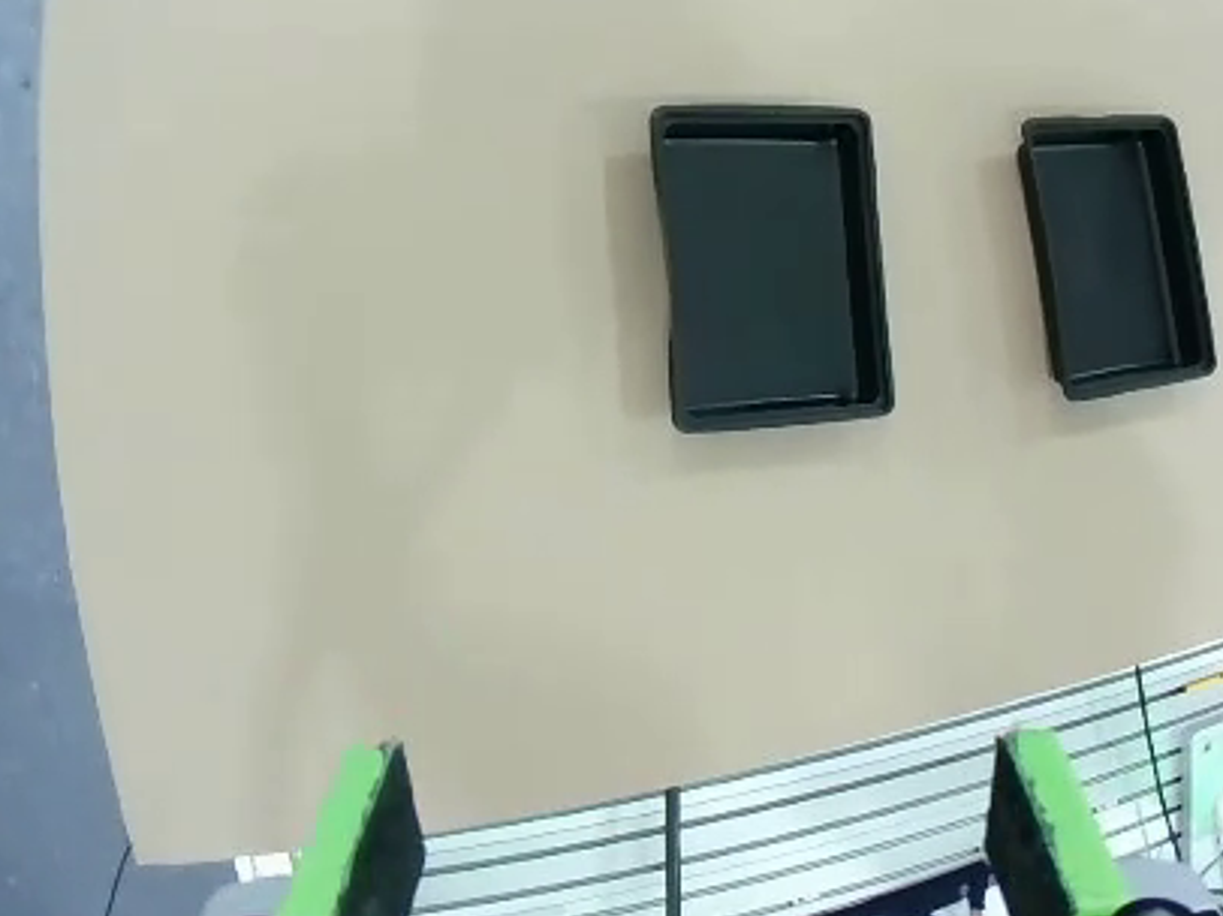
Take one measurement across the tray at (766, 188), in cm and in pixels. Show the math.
Actual size ≈ 12.8 cm
Opposite edges: (669, 270), (877, 254)
Size in the image = √((877 − 669)² + (270 − 254)²) = 209 px
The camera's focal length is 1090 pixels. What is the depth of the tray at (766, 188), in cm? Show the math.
Distance from the camera = focal length × actual size ÷ size in the image = 1090 × 12.8 ÷ 209 = 66.8 cm
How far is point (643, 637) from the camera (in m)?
0.636
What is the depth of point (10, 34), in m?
1.258
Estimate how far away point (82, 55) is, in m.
0.537
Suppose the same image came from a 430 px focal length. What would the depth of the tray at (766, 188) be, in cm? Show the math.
Distance from the camera = focal length × actual size ÷ size in the image = 430 × 12.8 ÷ 209 = 26.3 cm
